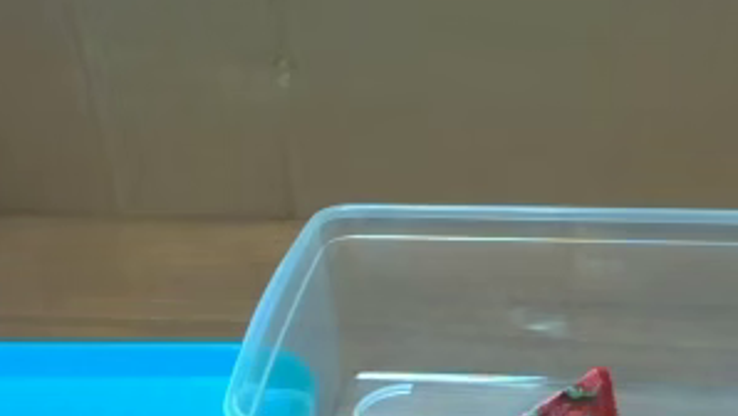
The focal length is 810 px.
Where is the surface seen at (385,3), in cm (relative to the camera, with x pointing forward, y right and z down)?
(57.6, 1.2, -14.3)

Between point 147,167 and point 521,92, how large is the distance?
0.301m

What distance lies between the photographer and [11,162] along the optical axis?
0.675 meters

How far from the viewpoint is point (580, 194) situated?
2.011 ft

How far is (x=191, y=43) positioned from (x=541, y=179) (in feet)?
0.919

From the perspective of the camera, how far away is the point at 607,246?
39.7cm

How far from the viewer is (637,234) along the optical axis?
39.3 centimetres

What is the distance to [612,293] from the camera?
15.99 inches

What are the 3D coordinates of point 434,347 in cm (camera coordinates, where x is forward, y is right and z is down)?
(43.3, 3.6, 7.6)

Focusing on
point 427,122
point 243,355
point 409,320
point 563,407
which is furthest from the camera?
point 427,122

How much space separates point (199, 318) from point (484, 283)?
199 mm

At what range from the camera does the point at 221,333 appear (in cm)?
49.9

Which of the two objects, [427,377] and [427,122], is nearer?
[427,377]

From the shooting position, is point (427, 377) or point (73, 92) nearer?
point (427, 377)

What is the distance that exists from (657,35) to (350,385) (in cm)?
32.6

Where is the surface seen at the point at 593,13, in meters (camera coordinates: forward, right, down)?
(0.557, 0.156, -0.135)

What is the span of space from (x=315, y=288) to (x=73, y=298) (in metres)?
0.242

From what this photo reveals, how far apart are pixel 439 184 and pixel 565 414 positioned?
1.035 ft

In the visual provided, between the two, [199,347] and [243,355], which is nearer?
[243,355]

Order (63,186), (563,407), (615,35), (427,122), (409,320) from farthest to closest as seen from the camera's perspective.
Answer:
(63,186)
(427,122)
(615,35)
(409,320)
(563,407)

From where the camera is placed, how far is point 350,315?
0.428 meters

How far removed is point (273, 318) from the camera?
0.316m

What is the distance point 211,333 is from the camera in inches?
19.67
